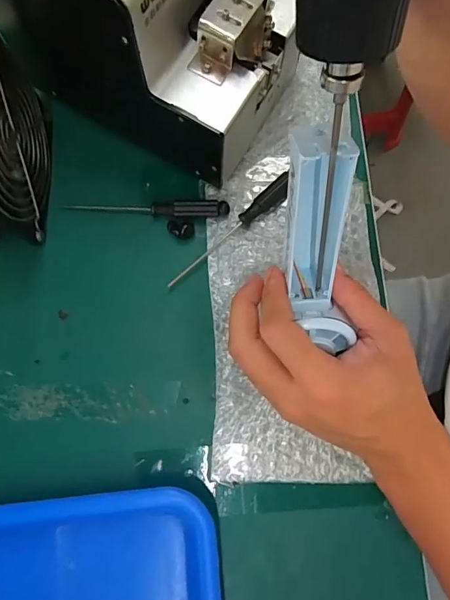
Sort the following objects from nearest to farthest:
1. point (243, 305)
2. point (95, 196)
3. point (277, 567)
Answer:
1. point (243, 305)
2. point (277, 567)
3. point (95, 196)

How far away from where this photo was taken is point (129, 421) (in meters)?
0.294

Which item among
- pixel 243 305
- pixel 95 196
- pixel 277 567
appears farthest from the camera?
pixel 95 196

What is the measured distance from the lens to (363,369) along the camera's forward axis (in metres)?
0.229

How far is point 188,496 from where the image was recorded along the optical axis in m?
0.262

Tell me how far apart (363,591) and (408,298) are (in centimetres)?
30.1

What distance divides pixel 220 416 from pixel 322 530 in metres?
0.100

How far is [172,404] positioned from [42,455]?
0.095 m

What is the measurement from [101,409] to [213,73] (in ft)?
0.779

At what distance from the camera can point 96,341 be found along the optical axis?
306 mm

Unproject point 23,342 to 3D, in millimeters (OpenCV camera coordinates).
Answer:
(-147, 31, 305)

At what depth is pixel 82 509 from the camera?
26.0cm

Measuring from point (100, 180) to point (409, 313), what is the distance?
35.3 cm

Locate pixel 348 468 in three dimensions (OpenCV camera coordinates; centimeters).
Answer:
(8.4, 11.4, 28.7)

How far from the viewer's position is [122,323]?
0.308 meters

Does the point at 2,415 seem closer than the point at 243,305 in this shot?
No

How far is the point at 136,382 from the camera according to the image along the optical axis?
0.983 ft

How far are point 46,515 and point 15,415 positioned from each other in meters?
0.073

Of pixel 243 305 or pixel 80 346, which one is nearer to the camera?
pixel 243 305

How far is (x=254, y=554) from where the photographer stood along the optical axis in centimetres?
28.0

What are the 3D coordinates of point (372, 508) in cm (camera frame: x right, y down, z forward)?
(9.8, 13.9, 28.5)

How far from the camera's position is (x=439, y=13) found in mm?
149

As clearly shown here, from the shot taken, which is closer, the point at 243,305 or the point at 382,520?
the point at 243,305
